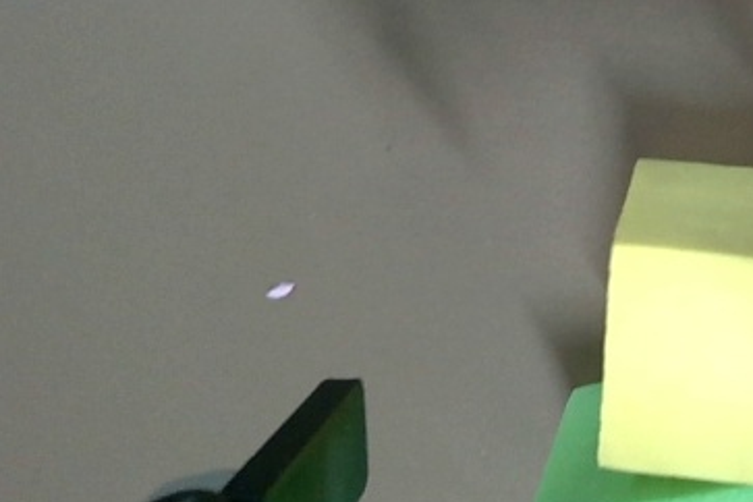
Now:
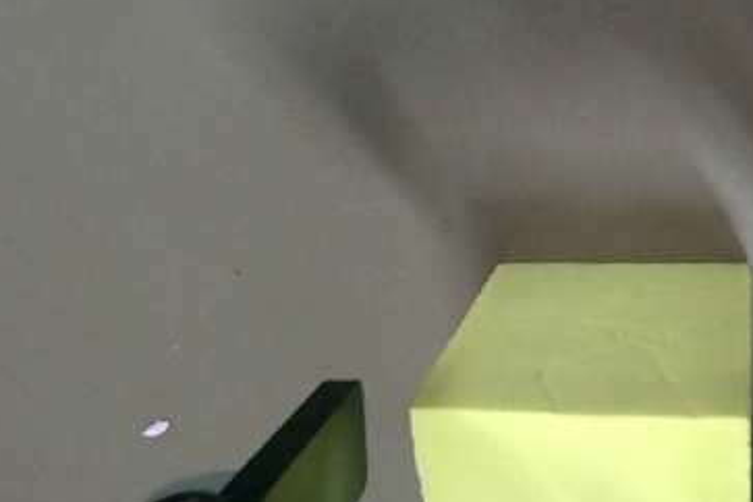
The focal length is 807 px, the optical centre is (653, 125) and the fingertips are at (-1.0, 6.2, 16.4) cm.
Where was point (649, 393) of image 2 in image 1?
out of view
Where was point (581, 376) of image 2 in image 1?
[752, 235]
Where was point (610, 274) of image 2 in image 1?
[743, 173]
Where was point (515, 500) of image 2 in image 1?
[691, 333]
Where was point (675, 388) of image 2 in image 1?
out of view
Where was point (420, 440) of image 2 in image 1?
[618, 273]
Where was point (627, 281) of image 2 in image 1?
out of view
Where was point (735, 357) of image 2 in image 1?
out of view
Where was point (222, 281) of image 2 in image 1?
[375, 154]
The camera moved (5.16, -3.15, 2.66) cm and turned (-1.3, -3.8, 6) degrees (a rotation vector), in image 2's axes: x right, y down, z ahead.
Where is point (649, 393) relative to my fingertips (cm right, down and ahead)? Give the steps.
Match in image 1: out of view, so can't triangulate
Estimated depth ≈ 15.2 cm
Right of the camera = (x - centre x) * depth / focal length = (649 - 653) * 15.2 / 807 = -0.1 cm
Down from the camera = (y - centre y) * depth / focal length = (393 - 125) * 15.2 / 807 = 5.0 cm
Offset = (right, down, depth) - fingertips = (-0.1, 5.0, 15.2) - (-1.0, 6.2, 16.4) = (0.9, -1.2, -1.2) cm
Between the fingers? maybe
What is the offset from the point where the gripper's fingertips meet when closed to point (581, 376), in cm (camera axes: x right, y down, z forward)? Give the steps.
Match in image 1: (752, 235)
Lens distortion: small
With the camera's turn undone = (752, 235) rotated by (1.3, 3.8, -6) degrees = (817, 204)
Shift in x = 817 - 581 = 236 px
Pixels from centre = 817 - 653 = 164 px
Depth = (focal length * move right - pixels from centre * move ahead) / shift = (807 * 5.16 - 164 * 2.66) / 236 = (4164.12 - 436.24) / 236 = 3727.88 / 236 = 15.8 cm
Right of the camera = (x - centre x) * depth / focal length = (581 - 653) * 15.8 / 807 = -1.4 cm
Down from the camera = (y - centre y) * depth / focal length = (376 - 125) * 15.8 / 807 = 4.9 cm
Offset = (right, down, depth) - fingertips = (-1.4, 4.9, 15.8) - (-1.0, 6.2, 16.4) = (-0.4, -1.3, -0.6) cm
Between the fingers? maybe
